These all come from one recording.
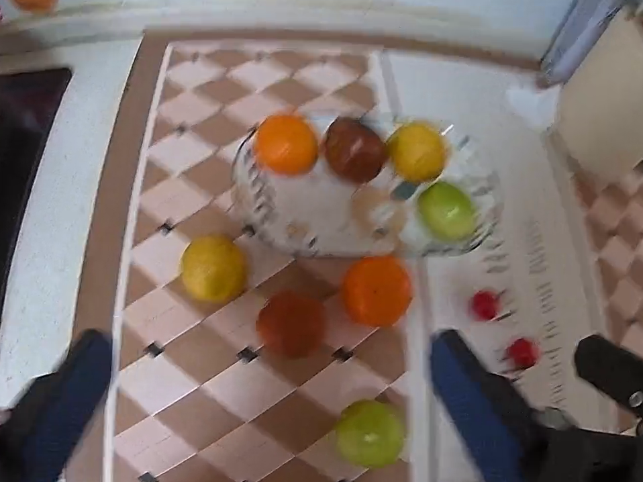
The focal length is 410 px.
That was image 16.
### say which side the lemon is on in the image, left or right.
left

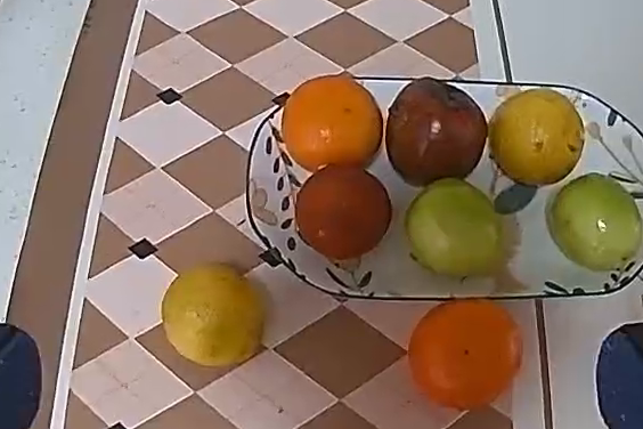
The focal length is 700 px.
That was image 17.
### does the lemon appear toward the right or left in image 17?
left

